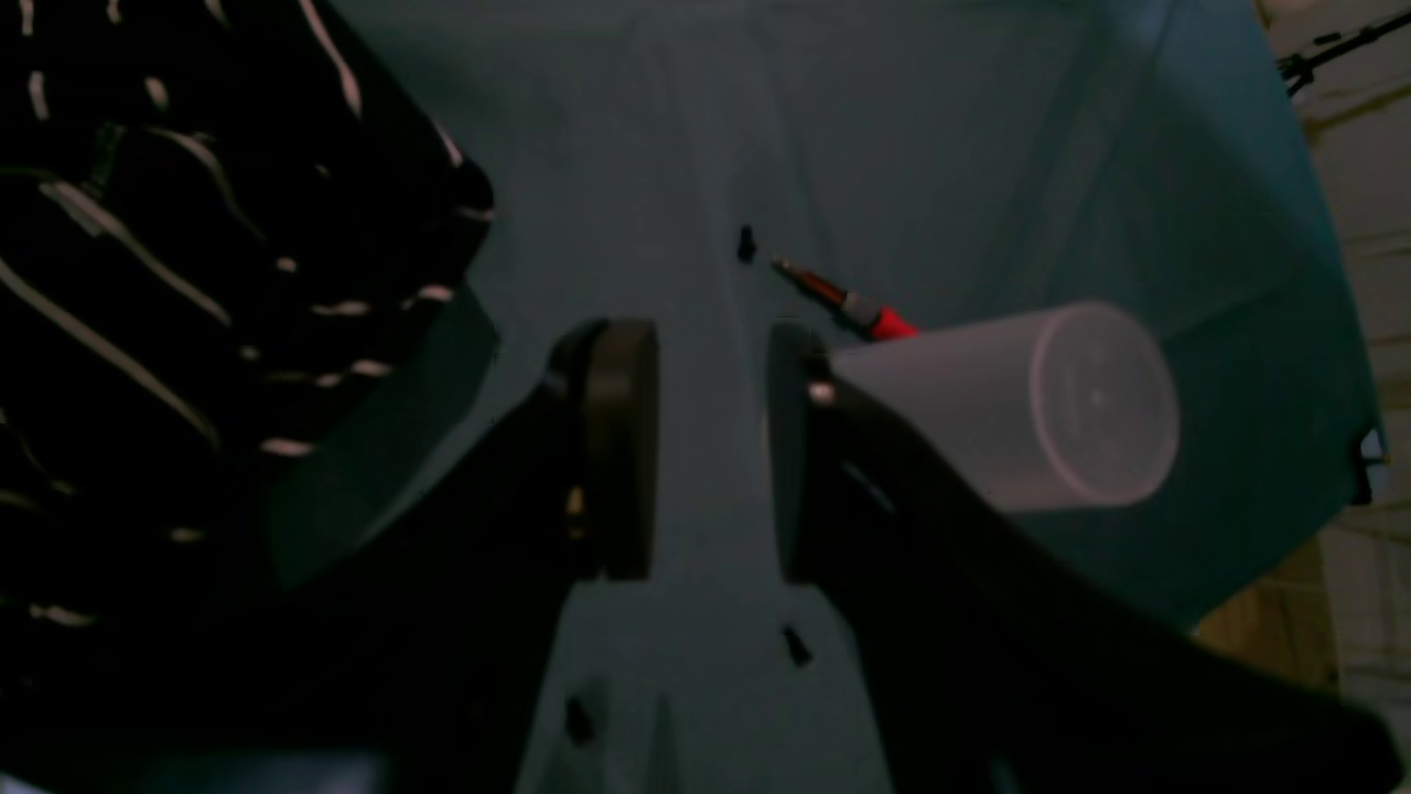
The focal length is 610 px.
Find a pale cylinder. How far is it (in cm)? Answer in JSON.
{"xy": [1015, 408], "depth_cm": 18.8}
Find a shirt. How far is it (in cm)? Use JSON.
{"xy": [167, 276], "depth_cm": 19.0}
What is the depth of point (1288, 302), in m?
0.532
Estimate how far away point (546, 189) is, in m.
0.260
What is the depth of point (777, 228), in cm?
30.7
